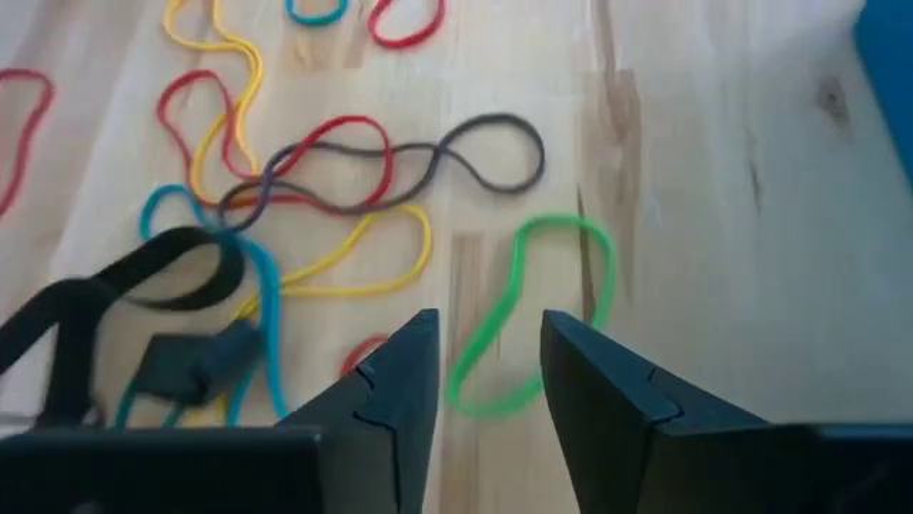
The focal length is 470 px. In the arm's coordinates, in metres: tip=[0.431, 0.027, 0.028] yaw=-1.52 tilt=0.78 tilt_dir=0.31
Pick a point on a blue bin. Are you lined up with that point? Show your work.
Blue bin: pixel (892, 73)
Spot straight below the gripper: (519, 361)
Offset right in the picture ≈ 0.120 m
Offset up in the picture ≈ 0.084 m
Picture right, in the arm's axes = (cos(yaw), sin(yaw)) = (cos(-1.52), sin(-1.52)) = (0.051, -0.999)
Picture up, in the arm's axes = (-sin(yaw), cos(yaw)) = (0.999, 0.051)
Move = offset right · picture right + offset up · picture up = 0.120 · (0.051, -0.999) + 0.084 · (0.999, 0.051) = (0.090, -0.116) m
New position = tip + move = (0.431, 0.027) + (0.090, -0.116) = (0.521, -0.089) m
Length of the move = √(0.090² + (-0.116)²) = 0.147 m
Lined up (within 0.02 m)? 0.147 ≥ 0.02, so no
